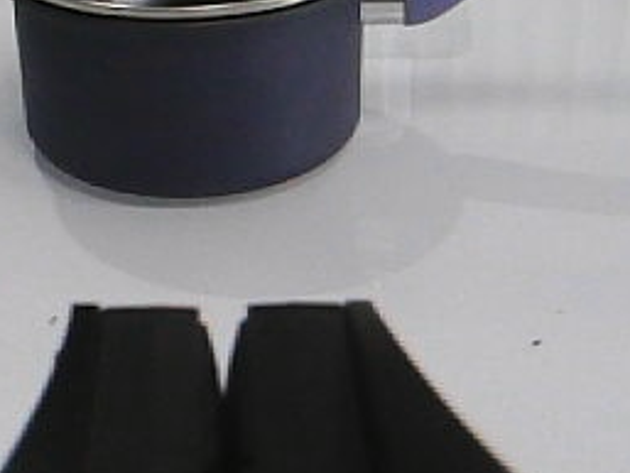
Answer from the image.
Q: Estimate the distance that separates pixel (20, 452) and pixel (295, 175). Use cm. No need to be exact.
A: Looks like 44 centimeters.
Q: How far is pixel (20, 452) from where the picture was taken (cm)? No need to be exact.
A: I'd estimate 9 centimeters.
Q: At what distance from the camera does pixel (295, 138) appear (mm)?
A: Looks like 524 millimeters.
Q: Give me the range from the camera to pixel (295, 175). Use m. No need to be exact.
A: About 0.53 meters from the camera.
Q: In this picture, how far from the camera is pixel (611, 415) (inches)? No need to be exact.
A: About 16 inches.
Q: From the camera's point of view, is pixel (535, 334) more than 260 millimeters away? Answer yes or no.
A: Yes
